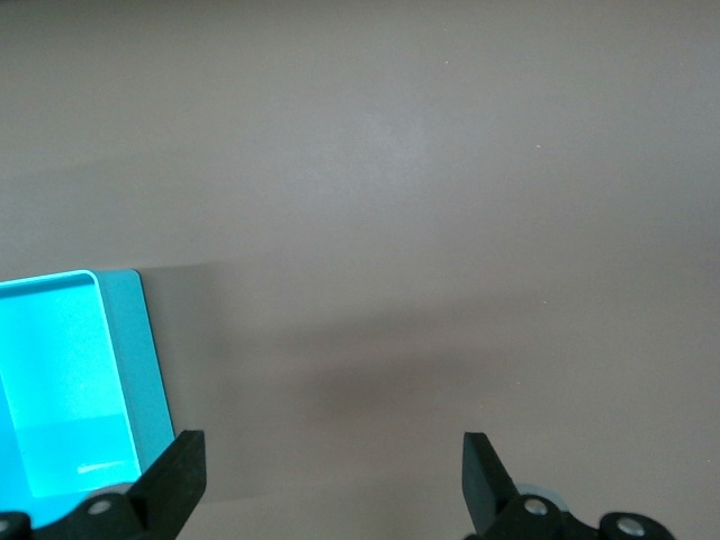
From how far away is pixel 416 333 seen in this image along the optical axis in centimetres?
57.4

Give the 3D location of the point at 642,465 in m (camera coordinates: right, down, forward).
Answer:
(0.379, 0.258, 0.585)

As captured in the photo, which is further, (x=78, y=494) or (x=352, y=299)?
(x=78, y=494)

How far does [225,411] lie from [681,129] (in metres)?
0.689

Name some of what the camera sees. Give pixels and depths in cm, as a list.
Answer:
- teal tray (141,349): 54.7 cm

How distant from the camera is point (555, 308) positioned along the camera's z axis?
1.851ft

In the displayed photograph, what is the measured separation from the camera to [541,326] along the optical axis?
0.567 metres

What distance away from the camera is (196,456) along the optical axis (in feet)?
0.472

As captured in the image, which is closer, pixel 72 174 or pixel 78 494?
pixel 72 174

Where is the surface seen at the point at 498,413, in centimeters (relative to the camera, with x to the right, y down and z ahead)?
(18.2, 18.6, 58.3)

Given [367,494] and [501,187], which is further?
[367,494]

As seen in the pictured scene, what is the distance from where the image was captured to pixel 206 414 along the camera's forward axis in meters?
0.596

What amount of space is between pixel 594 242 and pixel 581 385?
0.189m

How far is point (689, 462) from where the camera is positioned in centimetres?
58.3

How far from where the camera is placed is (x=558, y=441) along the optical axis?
0.585m

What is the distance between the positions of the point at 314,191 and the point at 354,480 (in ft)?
1.302

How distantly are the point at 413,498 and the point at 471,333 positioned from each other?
247 millimetres

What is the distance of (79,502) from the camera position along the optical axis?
601 millimetres
